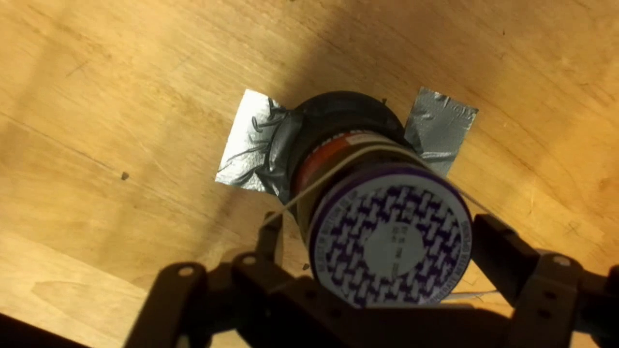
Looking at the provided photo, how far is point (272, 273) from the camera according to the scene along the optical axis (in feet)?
0.354

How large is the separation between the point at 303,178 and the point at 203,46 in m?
0.125

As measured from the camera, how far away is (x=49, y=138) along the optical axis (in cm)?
24.4

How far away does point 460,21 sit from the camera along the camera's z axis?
247mm

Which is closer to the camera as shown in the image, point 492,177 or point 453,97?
point 453,97

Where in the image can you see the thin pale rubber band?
(328,175)

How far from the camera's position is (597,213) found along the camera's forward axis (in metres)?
0.301

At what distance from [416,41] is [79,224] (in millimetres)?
278

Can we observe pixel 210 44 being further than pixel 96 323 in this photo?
No

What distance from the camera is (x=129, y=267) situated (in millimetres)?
276

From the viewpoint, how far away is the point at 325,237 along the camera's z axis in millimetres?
137

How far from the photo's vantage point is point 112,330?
29.0 cm

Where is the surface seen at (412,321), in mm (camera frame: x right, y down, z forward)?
(26, 37, 90)

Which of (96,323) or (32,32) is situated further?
(96,323)

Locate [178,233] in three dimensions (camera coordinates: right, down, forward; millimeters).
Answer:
(-102, 45, 273)

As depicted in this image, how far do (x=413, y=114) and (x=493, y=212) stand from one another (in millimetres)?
111

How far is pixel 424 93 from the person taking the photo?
25.9cm

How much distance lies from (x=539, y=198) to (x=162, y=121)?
30.1cm
